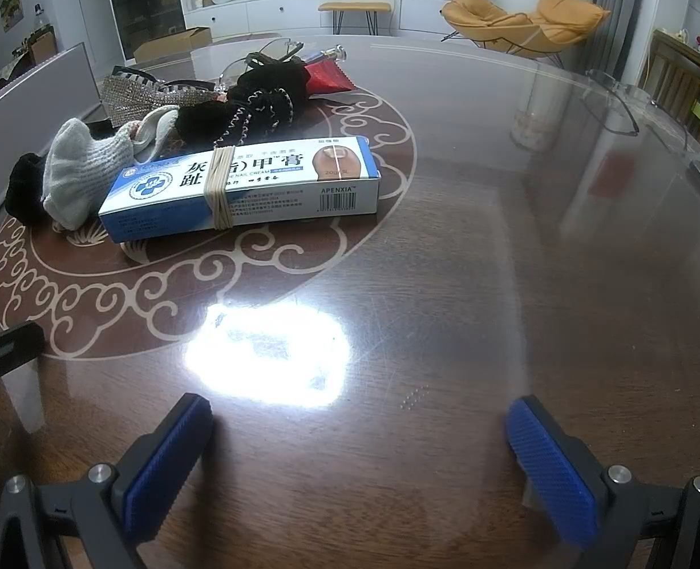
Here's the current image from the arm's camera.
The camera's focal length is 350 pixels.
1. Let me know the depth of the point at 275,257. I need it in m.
0.155
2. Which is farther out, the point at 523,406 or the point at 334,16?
point at 334,16
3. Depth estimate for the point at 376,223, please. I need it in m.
0.168
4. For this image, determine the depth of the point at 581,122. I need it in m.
0.265
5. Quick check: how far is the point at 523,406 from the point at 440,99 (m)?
0.262
